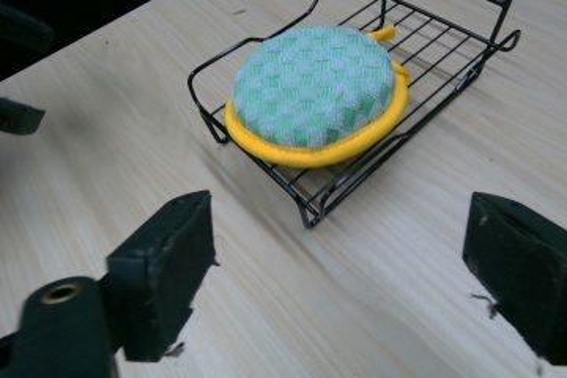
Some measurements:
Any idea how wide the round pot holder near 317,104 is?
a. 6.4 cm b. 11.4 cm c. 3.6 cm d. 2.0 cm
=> b. 11.4 cm
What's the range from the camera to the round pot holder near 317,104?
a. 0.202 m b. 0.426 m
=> a. 0.202 m
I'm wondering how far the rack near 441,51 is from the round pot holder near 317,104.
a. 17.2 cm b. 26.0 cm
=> a. 17.2 cm
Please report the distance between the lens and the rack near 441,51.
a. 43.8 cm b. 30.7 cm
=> b. 30.7 cm
